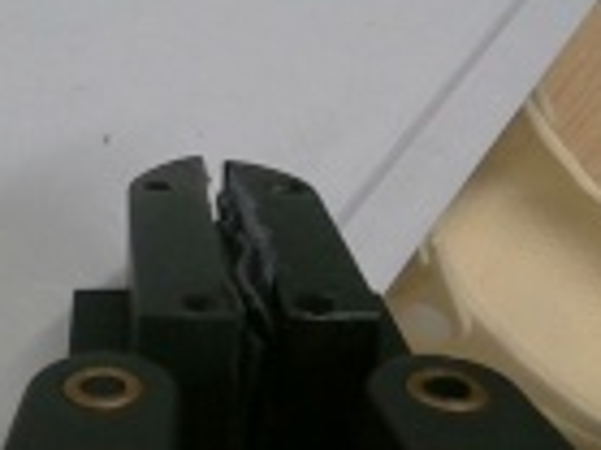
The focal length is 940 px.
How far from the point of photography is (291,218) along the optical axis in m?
0.092

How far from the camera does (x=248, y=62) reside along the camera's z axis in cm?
13.2

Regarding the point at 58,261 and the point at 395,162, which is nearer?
the point at 58,261

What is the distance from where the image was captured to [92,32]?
12.3 centimetres

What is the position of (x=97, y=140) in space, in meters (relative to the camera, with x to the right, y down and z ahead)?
(-0.026, -0.011, 0.116)

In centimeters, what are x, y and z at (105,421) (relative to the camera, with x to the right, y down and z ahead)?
(-1.4, 1.4, 6.6)

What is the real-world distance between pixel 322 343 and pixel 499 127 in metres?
0.075

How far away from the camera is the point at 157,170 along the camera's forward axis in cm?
9.9

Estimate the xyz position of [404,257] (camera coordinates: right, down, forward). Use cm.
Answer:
(1.1, 0.4, 11.4)

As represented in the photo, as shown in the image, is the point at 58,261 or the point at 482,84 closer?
the point at 58,261

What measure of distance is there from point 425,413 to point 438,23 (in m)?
0.091

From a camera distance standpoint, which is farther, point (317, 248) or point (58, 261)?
point (58, 261)

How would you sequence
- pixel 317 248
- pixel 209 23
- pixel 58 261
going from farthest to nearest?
pixel 209 23, pixel 58 261, pixel 317 248

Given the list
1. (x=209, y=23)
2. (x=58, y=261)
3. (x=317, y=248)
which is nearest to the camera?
(x=317, y=248)

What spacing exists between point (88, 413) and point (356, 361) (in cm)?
2.4

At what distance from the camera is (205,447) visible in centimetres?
7.9

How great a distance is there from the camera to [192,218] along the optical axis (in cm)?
9.1

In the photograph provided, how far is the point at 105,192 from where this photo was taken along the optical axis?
0.375ft

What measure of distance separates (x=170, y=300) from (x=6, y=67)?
5.3 cm

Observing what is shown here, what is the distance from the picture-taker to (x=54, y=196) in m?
0.110

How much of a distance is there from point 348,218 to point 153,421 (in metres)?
0.062

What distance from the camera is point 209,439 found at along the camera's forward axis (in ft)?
0.258
